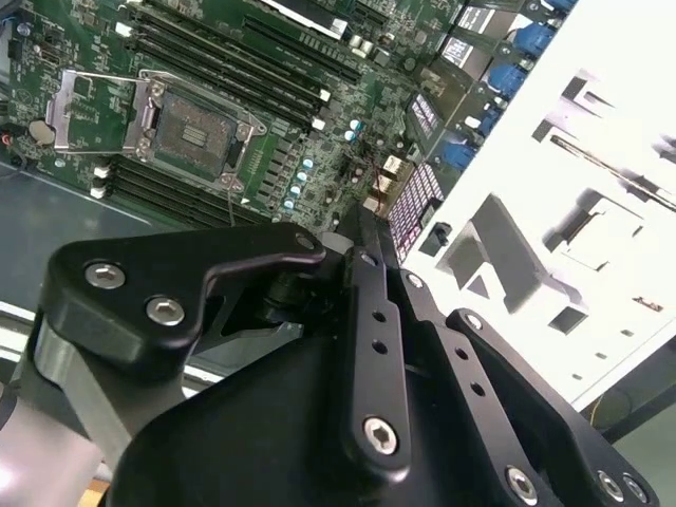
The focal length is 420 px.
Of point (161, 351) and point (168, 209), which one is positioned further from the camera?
point (168, 209)

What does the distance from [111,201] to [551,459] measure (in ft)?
1.270

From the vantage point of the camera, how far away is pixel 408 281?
0.403 feet

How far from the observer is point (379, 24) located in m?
0.288

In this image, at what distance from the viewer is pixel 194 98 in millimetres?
321

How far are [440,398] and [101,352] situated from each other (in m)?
0.063

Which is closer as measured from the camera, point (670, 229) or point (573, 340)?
point (670, 229)

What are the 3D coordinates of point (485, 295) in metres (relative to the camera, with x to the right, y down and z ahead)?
(0.155, 0.046, 0.434)

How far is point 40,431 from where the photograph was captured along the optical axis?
394 mm

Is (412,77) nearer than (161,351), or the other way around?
(161,351)

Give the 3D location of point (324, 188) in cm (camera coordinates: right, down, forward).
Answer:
(-1.0, -5.4, 35.9)

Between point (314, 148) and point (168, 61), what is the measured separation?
12.5cm

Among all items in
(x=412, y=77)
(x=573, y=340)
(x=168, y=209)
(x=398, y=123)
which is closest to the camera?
(x=412, y=77)

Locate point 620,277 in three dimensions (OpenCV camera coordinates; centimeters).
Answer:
(28.7, 2.6, 41.8)

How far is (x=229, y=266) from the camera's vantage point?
8.9 cm

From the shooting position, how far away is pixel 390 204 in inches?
13.06

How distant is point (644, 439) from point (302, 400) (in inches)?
90.34

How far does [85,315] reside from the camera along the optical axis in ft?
0.214

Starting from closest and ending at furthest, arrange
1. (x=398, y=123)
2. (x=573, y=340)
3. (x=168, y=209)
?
1. (x=398, y=123)
2. (x=168, y=209)
3. (x=573, y=340)

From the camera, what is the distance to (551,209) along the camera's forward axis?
1.230ft

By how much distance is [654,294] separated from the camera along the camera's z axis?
0.428 metres

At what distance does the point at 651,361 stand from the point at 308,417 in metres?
1.974
